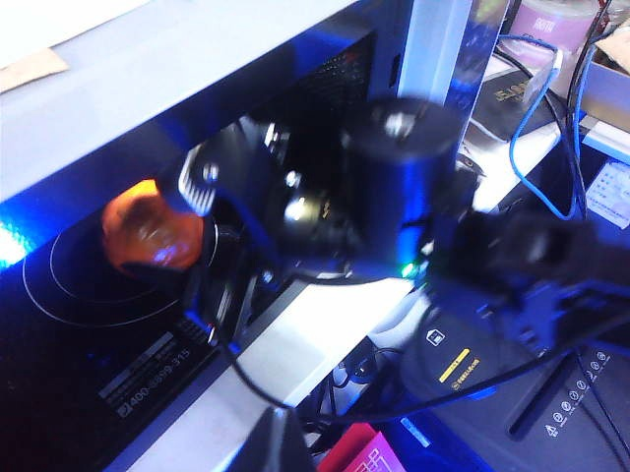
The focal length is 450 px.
Q: What's the along-axis gap between the gripper tips and the orange at (x=147, y=231)? Tell me briefly.
A: Still 17.7 cm.
Q: Left/right offset of the orange at (x=147, y=231) with respect to the end effector? Tell me briefly.
A: That's 10.1 cm to the left.
